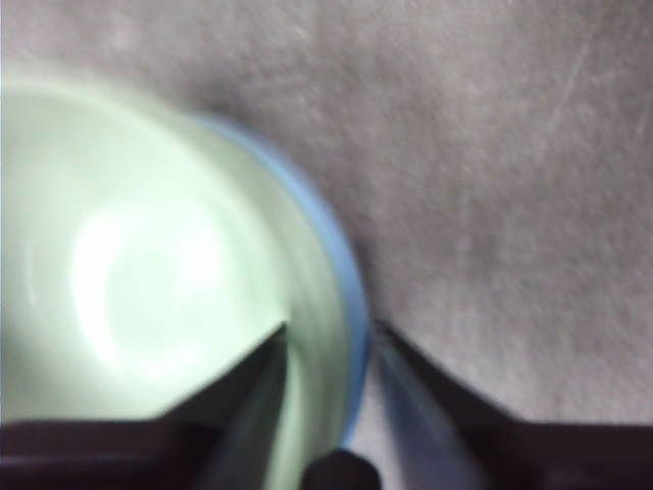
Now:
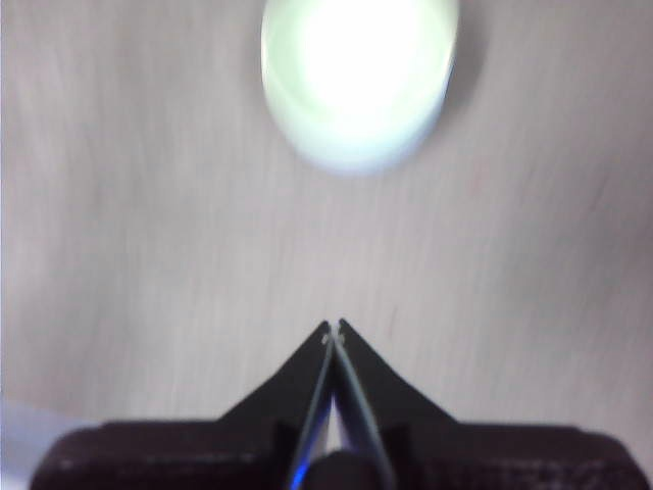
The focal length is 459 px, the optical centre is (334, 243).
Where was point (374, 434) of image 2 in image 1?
on the gripper
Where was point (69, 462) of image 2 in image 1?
on the gripper
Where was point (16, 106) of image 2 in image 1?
out of view
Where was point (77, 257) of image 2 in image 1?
out of view
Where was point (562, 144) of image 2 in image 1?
out of view
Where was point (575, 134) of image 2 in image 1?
out of view
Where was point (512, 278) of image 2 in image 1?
out of view
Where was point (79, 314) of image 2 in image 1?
out of view
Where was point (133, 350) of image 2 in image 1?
out of view
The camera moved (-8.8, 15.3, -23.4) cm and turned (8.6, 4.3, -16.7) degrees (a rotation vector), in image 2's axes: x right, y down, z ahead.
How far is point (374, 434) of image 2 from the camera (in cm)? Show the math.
Same point in image 1: it moves with the camera, so can't triangulate
Depth ~ 7.8 cm
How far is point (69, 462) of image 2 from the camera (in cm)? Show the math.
Same point in image 1: it moves with the camera, so can't triangulate
Depth ~ 5.2 cm
